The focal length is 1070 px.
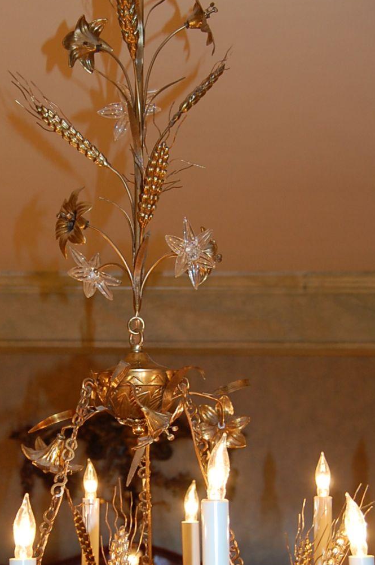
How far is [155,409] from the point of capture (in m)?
1.45

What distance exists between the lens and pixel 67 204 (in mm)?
1489

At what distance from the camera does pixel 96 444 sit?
5602mm

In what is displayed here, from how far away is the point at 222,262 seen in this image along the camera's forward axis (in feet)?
11.6

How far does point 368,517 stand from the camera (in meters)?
5.86

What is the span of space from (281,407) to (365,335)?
233 centimetres

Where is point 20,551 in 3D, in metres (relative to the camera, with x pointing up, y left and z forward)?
(-0.32, 0.20, 1.23)

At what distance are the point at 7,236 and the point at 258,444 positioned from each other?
309 centimetres

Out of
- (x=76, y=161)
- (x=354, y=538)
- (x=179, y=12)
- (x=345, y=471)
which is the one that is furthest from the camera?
(x=345, y=471)

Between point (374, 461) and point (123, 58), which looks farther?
point (374, 461)

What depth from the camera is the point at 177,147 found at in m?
2.35

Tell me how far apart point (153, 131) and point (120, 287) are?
60.4 inches

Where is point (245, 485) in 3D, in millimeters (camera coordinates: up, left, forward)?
(-1118, -317, 5834)

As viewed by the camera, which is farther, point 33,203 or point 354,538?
point 33,203

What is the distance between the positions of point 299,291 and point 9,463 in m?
2.68

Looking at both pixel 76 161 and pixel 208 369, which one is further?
pixel 208 369

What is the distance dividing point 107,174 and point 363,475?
371cm

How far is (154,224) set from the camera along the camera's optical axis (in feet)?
9.91

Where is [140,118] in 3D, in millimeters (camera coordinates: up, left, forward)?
(225, 66, 1481)

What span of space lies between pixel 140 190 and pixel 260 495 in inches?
179

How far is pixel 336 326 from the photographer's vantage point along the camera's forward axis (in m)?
3.63

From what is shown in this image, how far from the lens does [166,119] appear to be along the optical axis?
2.15 m

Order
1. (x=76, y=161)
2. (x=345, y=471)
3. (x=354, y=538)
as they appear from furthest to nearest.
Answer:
(x=345, y=471) → (x=76, y=161) → (x=354, y=538)
